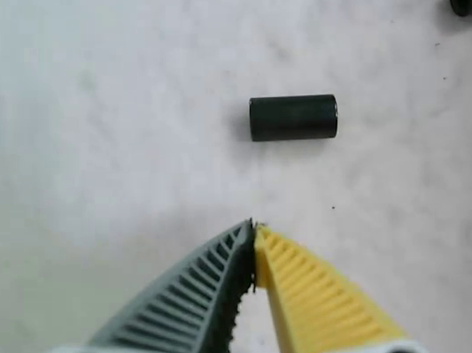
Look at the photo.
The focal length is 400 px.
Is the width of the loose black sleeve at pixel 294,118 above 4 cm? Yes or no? no
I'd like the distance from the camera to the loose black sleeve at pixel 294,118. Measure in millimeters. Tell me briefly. The z-distance from the camera to the loose black sleeve at pixel 294,118 is 152 mm.
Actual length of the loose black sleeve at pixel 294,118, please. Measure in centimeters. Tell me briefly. Measured along its longest side, the loose black sleeve at pixel 294,118 is about 3.4 cm.
